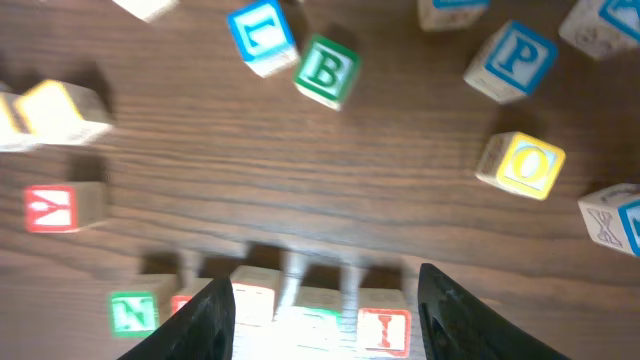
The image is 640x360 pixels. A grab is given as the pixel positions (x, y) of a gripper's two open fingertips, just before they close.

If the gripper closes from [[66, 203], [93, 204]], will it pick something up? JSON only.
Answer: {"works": false, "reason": "too_narrow"}

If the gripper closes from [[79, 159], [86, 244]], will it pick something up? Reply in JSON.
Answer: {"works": true}

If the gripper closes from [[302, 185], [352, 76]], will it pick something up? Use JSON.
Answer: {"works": false, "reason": "finger_hits_object"}

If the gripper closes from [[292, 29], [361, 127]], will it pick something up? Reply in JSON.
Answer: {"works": false, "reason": "blocked"}

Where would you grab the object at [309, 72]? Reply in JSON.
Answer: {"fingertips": [[302, 133], [351, 21]]}

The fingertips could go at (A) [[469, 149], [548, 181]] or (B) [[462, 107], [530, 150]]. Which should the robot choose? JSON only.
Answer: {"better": "A", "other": "finger_hits_object"}

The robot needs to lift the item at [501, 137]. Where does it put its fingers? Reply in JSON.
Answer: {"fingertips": [[493, 210], [532, 122]]}

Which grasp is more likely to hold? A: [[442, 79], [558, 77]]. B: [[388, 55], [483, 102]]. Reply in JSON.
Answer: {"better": "A", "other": "finger_hits_object"}

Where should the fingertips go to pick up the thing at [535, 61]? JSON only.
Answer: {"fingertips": [[461, 45], [537, 92]]}

